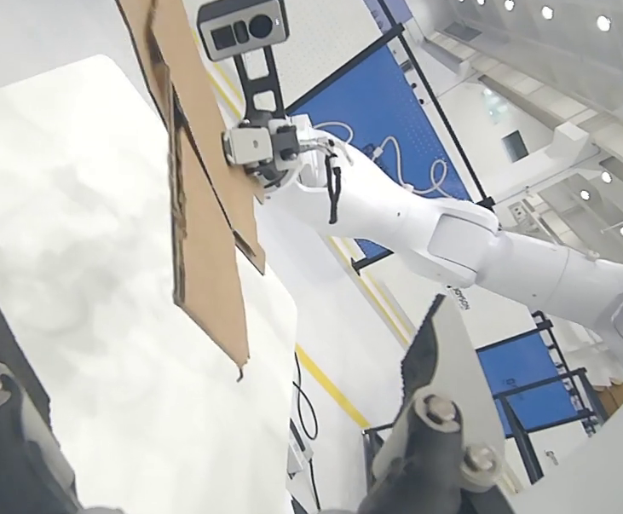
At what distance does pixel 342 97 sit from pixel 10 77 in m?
2.154

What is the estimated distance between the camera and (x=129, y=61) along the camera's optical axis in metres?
1.950

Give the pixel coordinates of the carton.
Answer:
(194, 161)

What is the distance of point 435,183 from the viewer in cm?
319.6

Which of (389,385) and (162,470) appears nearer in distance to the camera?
(162,470)

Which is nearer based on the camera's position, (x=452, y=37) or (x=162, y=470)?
(x=162, y=470)

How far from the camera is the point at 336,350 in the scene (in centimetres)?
254.3

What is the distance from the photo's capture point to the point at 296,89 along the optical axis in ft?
9.592

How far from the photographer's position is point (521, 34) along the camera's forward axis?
6142mm

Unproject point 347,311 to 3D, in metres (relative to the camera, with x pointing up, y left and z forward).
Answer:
(-0.392, -0.250, 3.031)

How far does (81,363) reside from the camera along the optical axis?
1.101ft

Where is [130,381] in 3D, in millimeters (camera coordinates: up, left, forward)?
(-126, 179, 380)

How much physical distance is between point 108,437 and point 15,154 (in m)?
0.298

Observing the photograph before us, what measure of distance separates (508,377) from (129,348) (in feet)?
13.246

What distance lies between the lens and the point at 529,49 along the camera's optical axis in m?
6.130

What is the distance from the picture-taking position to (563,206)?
6011mm

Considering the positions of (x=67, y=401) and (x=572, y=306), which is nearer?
(x=67, y=401)

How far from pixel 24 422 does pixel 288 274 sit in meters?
2.444
